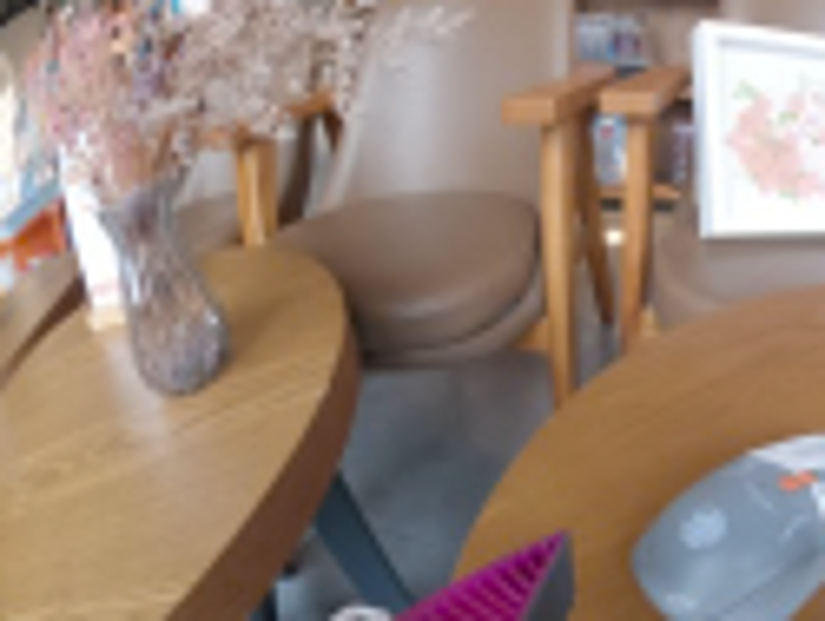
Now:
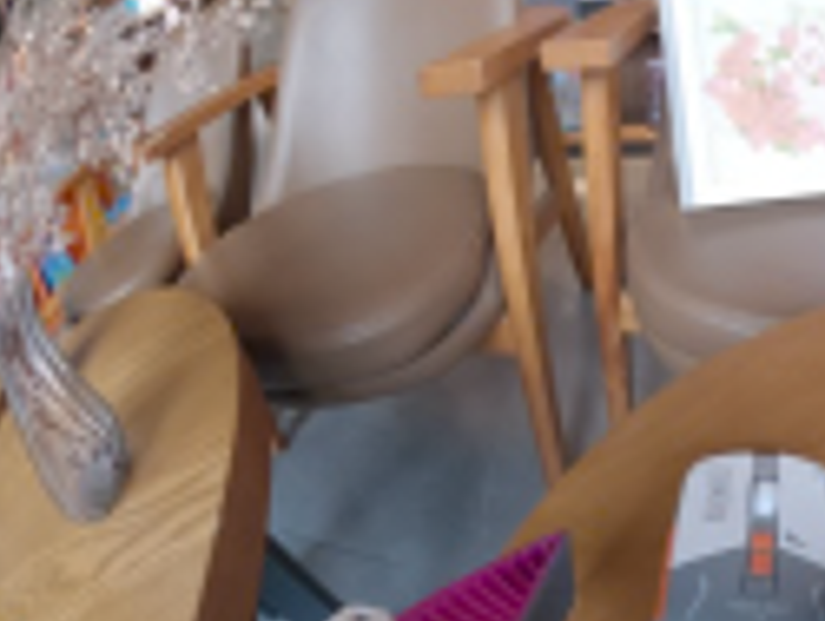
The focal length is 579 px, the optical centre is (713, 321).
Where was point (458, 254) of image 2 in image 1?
[512, 259]
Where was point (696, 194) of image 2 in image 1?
[713, 225]
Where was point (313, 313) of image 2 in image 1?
[384, 289]
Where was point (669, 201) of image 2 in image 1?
[691, 232]
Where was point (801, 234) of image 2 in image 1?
[797, 262]
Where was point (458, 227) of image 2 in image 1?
[512, 239]
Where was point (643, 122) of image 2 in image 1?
[668, 182]
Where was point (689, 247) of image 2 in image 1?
[705, 265]
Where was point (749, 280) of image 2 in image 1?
[751, 291]
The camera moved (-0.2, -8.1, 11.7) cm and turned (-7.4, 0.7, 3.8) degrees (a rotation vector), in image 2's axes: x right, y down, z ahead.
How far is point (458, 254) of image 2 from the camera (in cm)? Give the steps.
Same point in image 1: (512, 259)
Lens distortion: too large to triangulate
Estimated depth ~ 57.5 cm
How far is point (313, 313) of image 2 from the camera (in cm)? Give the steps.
Same point in image 1: (384, 289)
Lens distortion: too large to triangulate
Estimated depth ~ 47.5 cm
